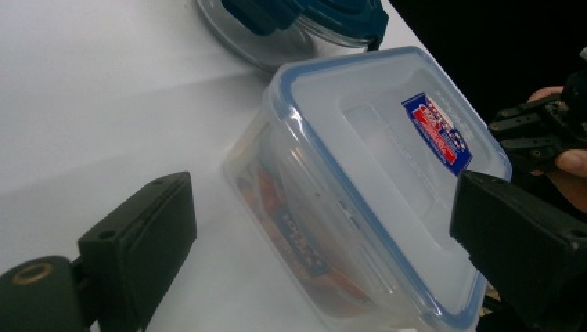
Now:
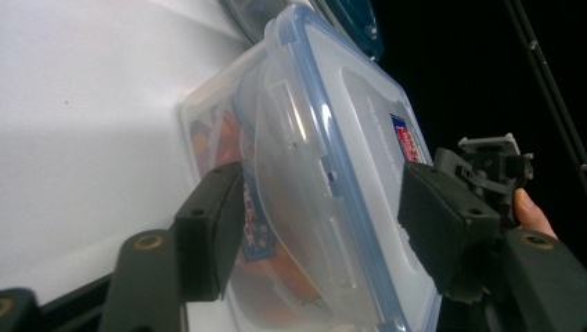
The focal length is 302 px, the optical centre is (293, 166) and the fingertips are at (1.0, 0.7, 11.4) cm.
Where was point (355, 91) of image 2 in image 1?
[357, 113]
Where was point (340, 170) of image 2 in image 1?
[355, 207]
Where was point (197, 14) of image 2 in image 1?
[204, 72]
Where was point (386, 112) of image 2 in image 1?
[398, 104]
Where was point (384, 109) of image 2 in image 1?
[394, 104]
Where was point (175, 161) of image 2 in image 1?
[235, 211]
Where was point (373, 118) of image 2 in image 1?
[382, 126]
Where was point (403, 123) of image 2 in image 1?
[422, 98]
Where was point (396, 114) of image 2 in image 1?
[411, 95]
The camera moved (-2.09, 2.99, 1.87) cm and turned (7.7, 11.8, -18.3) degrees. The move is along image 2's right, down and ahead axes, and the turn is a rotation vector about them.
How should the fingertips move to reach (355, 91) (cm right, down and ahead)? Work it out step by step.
In image 1: (357, 113)
Lens distortion: small
With the camera's turn undone = (357, 113) rotated by (-7.7, -11.8, 18.3) degrees = (301, 167)
Parallax in y = 167 - 91 = 76 px
Pixels from centre = 167 - 166 = 1 px
Depth = (focal length * move down - pixels from centre * move ahead) / parallax = (302 * 2.99 - 1 * 1.87) / 76 = (902.98 - 1.87) / 76 = 901.11 / 76 = 11.9 cm
Right of the camera = (x - centre x) * depth / focal length = (355 - 293) * 11.9 / 302 = 2.4 cm
Down from the camera = (y - centre y) * depth / focal length = (91 - 166) * 11.9 / 302 = -3.0 cm
Offset = (right, down, depth) - fingertips = (2.4, -3.0, 11.9) - (1.0, 0.7, 11.4) = (1.4, -3.7, 0.5) cm
Between the fingers? no
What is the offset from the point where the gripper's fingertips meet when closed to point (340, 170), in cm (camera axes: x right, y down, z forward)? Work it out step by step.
In image 1: (355, 207)
Lens distortion: small
With the camera's turn undone = (355, 207) rotated by (-7.7, -11.8, 18.3) degrees = (271, 256)
Parallax in y = 256 - 170 = 86 px
Pixels from centre = 256 - 166 = 90 px
Depth = (focal length * move down - pixels from centre * move ahead) / parallax = (302 * 2.99 - 90 * 1.87) / 86 = (902.98 - 168.3) / 86 = 734.68 / 86 = 8.5 cm
Right of the camera = (x - centre x) * depth / focal length = (340 - 293) * 8.5 / 302 = 1.3 cm
Down from the camera = (y - centre y) * depth / focal length = (170 - 166) * 8.5 / 302 = 0.1 cm
Offset = (right, down, depth) - fingertips = (1.3, 0.1, 8.5) - (1.0, 0.7, 11.4) = (0.3, -0.6, -2.9) cm
Between the fingers? maybe
